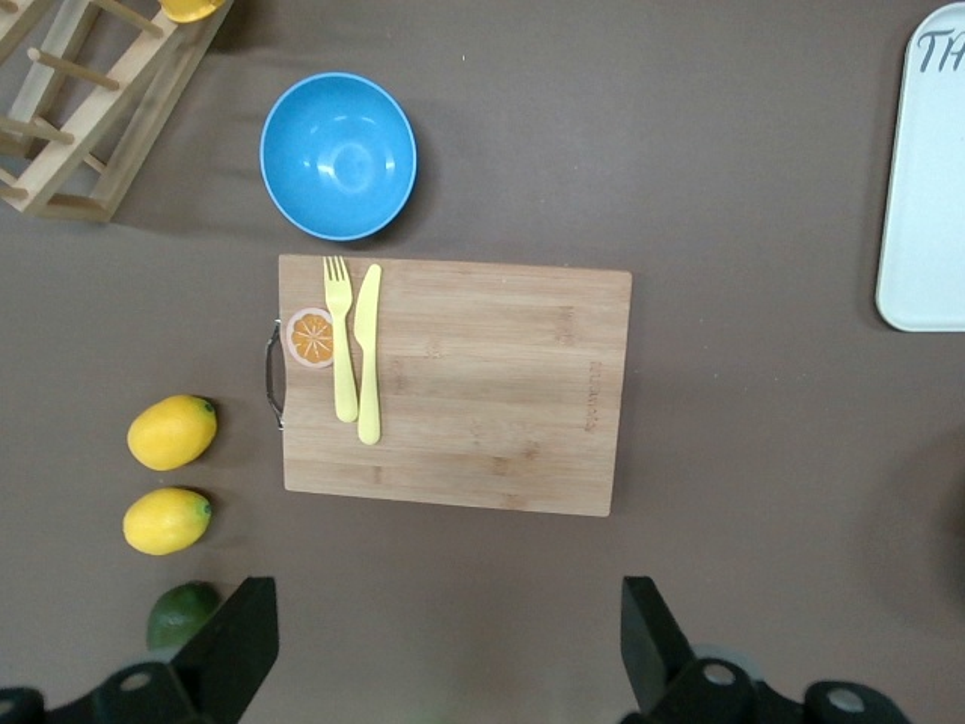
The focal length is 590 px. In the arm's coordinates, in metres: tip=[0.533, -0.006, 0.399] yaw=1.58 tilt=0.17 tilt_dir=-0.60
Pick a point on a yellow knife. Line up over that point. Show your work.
Yellow knife: at (367, 305)
Spot straight below the gripper: (517, 339)
Offset right in the picture ~ -0.141 m
Offset up in the picture ~ 0.032 m
Picture right, in the arm's axes = (cos(yaw), sin(yaw)) = (cos(1.58), sin(1.58)) = (-0.009, 1.000)
Picture up, in the arm's axes = (-sin(yaw), cos(yaw)) = (-1.000, -0.009)
Move = offset right * picture right + offset up * picture up = -0.141 * (-0.009, 1.000) + 0.032 * (-1.000, -0.009) = (-0.031, -0.141) m
Goal = tip + move = (0.533, -0.006) + (-0.031, -0.141) = (0.502, -0.147) m
Length of the move = sqrt((-0.031)**2 + (-0.141)**2) = 0.144 m
Lined up before moving (within 0.02 m)? 0.144 >= 0.02, so no
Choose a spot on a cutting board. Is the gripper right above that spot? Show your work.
Cutting board: at (501, 355)
Spot straight below the gripper: (517, 339)
Offset right in the picture ~ -0.016 m
Offset up in the picture ~ -0.015 m
Picture right, in the arm's axes = (cos(yaw), sin(yaw)) = (cos(1.58), sin(1.58)) = (-0.009, 1.000)
Picture up, in the arm's axes = (-sin(yaw), cos(yaw)) = (-1.000, -0.009)
Move = offset right * picture right + offset up * picture up = -0.016 * (-0.009, 1.000) + (-0.015) * (-1.000, -0.009) = (0.015, -0.016) m
Goal = tip + move = (0.533, -0.006) + (0.015, -0.016) = (0.548, -0.022) m
Length of the move = sqrt(0.015**2 + (-0.016)**2) = 0.022 m
Lined up (within 0.02 m)? 0.022 >= 0.02, so no
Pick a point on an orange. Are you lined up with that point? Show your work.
Orange: at (309, 325)
Spot straight below the gripper: (517, 339)
Offset right in the picture ~ -0.198 m
Offset up in the picture ~ 0.015 m
Picture right, in the arm's axes = (cos(yaw), sin(yaw)) = (cos(1.58), sin(1.58)) = (-0.009, 1.000)
Picture up, in the arm's axes = (-sin(yaw), cos(yaw)) = (-1.000, -0.009)
Move = offset right * picture right + offset up * picture up = -0.198 * (-0.009, 1.000) + 0.015 * (-1.000, -0.009) = (-0.013, -0.198) m
Goal = tip + move = (0.533, -0.006) + (-0.013, -0.198) = (0.520, -0.204) m
Length of the move = sqrt((-0.013)**2 + (-0.198)**2) = 0.198 m
Lined up (within 0.02 m)? 0.198 >= 0.02, so no
